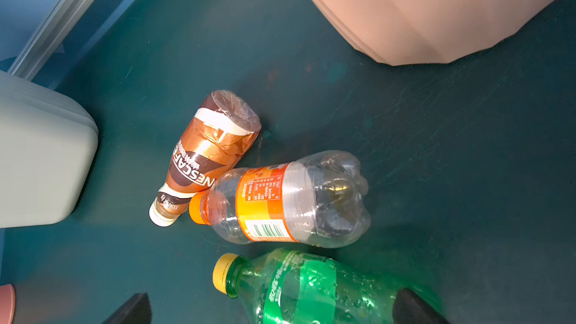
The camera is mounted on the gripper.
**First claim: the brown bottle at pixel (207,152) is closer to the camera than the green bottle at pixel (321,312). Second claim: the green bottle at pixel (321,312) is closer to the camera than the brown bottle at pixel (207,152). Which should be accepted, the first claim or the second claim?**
the second claim

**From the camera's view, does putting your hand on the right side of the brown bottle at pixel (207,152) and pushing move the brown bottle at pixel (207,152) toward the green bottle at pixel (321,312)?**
no

